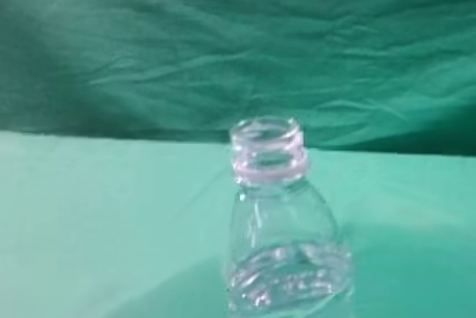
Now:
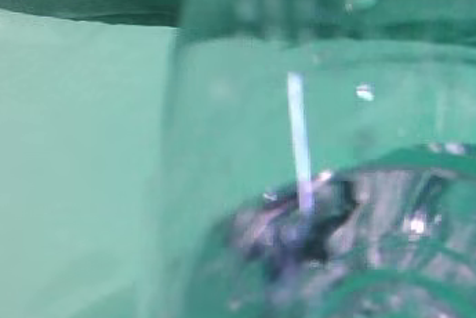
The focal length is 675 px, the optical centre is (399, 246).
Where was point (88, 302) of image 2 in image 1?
[111, 310]
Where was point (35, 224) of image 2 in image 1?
[61, 274]
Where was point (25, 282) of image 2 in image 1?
[68, 304]
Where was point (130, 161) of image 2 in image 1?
[111, 233]
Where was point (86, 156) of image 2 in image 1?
[80, 232]
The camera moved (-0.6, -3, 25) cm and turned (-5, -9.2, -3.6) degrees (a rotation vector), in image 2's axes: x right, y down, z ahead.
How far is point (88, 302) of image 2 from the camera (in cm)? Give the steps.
Match in image 1: (111, 310)
Lens distortion: small
With the camera's turn undone = (111, 310) rotated by (5, 9.2, 3.6) degrees = (231, 235)
Shift in x = 231 − 88 = 143 px
Pixels from centre = 231 − 399 = -168 px
Depth = (focal length × move right − pixels from centre × move ahead) / shift = (675 × (-0.6) − (-168) × 25) / 143 = (-405 − (-4200)) / 143 = 3795 / 143 = 26.5 cm
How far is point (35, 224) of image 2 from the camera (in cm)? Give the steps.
Match in image 1: (61, 274)
Lens distortion: small
With the camera's turn undone = (61, 274) rotated by (5, 9.2, 3.6) degrees = (188, 198)
Shift in x = 188 − 35 = 153 px
Pixels from centre = 188 − 399 = -211 px
Depth = (focal length × move right − pixels from centre × move ahead) / shift = (675 × (-0.6) − (-211) × 25) / 153 = (-405 − (-5275)) / 153 = 4870 / 153 = 31.8 cm
